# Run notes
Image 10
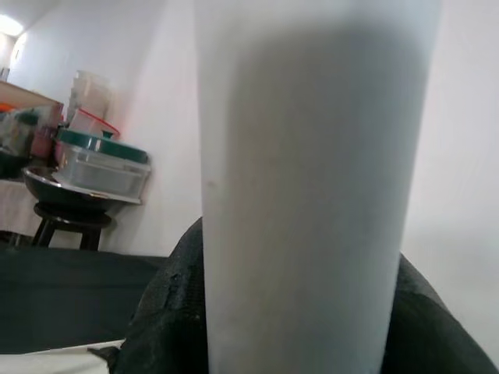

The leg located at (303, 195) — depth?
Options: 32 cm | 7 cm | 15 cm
7 cm
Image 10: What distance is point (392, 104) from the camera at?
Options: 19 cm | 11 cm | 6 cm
6 cm
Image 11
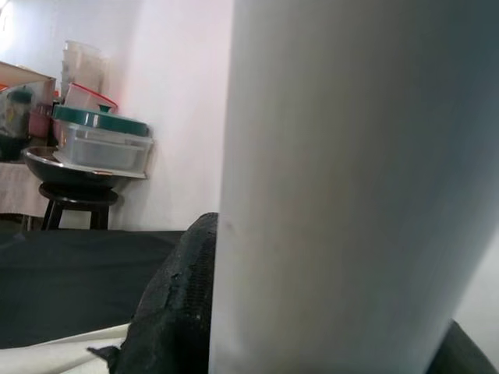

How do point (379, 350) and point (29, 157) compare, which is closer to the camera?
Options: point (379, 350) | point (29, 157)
point (379, 350)
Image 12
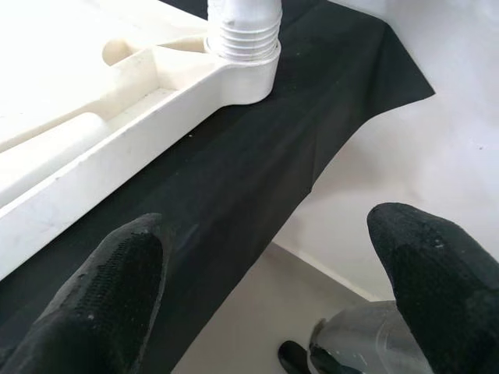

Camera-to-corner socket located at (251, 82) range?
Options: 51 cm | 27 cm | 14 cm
27 cm
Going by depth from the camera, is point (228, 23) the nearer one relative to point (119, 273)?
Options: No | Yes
No
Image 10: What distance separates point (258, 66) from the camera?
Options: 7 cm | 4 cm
7 cm
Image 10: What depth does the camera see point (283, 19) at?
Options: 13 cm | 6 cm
6 cm
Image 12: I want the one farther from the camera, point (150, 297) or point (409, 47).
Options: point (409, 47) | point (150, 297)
point (409, 47)
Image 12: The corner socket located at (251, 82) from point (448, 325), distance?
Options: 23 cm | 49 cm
23 cm
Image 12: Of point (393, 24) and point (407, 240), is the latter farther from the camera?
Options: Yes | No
No
